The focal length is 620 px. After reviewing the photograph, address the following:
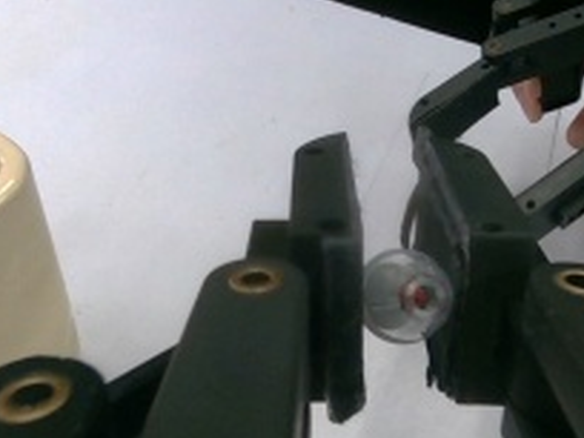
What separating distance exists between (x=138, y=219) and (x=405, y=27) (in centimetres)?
27.1

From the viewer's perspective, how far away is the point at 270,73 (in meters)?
0.408

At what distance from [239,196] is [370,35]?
198 millimetres

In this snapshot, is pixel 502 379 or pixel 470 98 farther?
pixel 470 98

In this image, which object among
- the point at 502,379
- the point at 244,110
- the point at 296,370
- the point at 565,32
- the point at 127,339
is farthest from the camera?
the point at 244,110

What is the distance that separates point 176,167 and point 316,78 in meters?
0.124

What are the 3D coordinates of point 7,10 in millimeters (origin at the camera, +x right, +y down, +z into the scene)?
(-183, -135, 424)

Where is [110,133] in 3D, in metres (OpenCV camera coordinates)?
(-0.098, -0.046, 0.349)

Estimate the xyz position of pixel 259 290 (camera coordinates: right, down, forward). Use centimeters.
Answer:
(-0.4, 0.9, 7.5)

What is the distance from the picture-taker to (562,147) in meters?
0.382

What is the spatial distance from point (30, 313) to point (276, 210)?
152 mm

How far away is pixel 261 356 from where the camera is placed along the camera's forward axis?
63 millimetres

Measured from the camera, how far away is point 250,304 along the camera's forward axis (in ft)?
0.236

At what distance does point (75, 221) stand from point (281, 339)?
255 mm

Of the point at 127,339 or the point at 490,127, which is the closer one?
the point at 127,339

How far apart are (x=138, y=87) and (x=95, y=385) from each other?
33.9 centimetres

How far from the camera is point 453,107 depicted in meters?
0.236

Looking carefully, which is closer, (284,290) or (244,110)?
(284,290)

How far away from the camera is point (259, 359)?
63mm

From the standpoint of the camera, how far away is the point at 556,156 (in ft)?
1.235

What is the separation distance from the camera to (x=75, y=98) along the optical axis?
0.367m

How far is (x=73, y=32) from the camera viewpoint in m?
0.414

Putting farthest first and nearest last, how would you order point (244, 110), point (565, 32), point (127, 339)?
point (244, 110) → point (127, 339) → point (565, 32)
